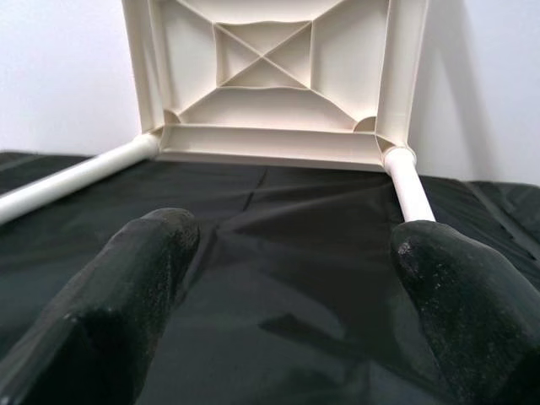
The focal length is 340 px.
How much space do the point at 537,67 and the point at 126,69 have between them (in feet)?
2.194

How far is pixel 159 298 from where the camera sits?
72 millimetres

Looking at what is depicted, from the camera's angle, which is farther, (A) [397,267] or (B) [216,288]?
(B) [216,288]

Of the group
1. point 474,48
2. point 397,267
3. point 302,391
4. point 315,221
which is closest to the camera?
point 397,267

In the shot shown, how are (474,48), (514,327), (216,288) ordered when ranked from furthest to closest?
(474,48) → (216,288) → (514,327)

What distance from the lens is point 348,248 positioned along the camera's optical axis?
325mm

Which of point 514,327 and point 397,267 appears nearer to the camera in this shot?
point 514,327

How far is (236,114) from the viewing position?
576 millimetres

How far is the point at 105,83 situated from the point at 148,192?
290 millimetres

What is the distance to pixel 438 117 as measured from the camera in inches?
22.34

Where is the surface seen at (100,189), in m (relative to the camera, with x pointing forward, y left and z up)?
(0.476, 0.232, 0.010)

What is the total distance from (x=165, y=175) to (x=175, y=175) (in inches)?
0.55

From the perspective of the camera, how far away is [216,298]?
0.834 feet

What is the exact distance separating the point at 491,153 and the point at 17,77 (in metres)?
0.880

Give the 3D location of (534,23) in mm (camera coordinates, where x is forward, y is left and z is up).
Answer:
(506, -394, 255)

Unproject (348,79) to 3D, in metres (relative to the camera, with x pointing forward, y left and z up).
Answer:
(0.526, -0.123, 0.180)

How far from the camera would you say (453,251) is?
0.076 metres

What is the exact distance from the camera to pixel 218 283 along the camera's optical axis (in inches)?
10.62

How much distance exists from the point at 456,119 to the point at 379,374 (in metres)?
0.502

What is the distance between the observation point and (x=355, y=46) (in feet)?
1.675

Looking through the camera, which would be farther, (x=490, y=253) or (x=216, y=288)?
(x=216, y=288)

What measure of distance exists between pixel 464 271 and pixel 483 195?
477 mm

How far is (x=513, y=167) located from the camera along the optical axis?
575mm
